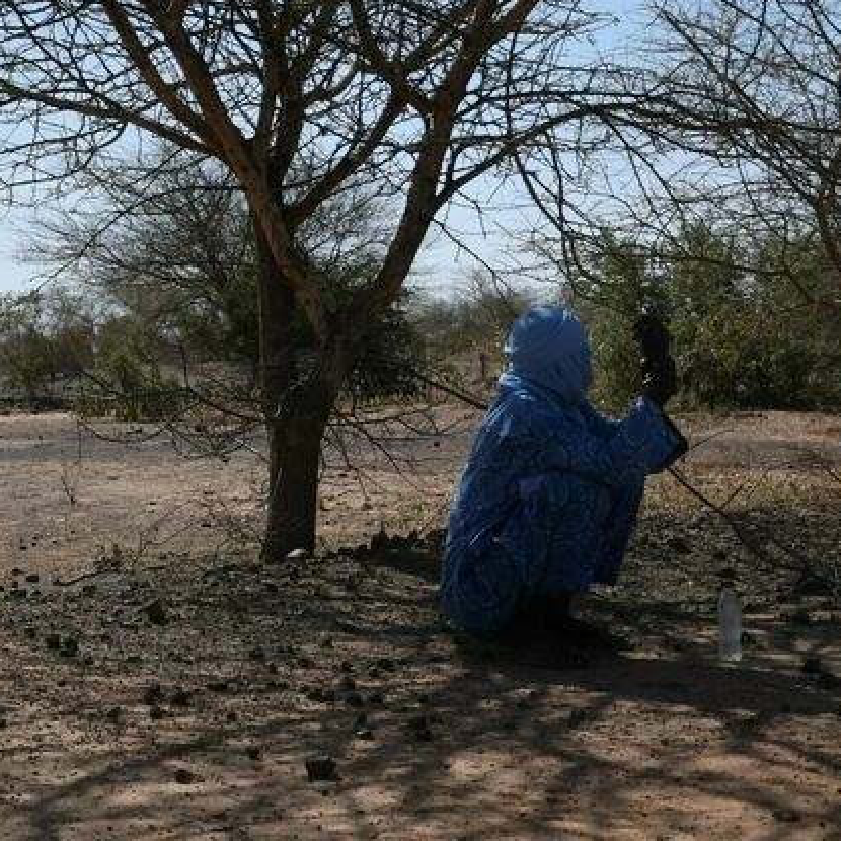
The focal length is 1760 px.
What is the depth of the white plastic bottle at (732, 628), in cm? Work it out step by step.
Edges: (729, 585), (731, 662)
True size ≈ 24.3 cm
Apparent size = sqrt((731 - 729)^2 + (662 - 585)^2) = 77 px
Distance from the camera = focal length * true size / apparent size = 1760 * 24.3 / 77 = 555.4 cm
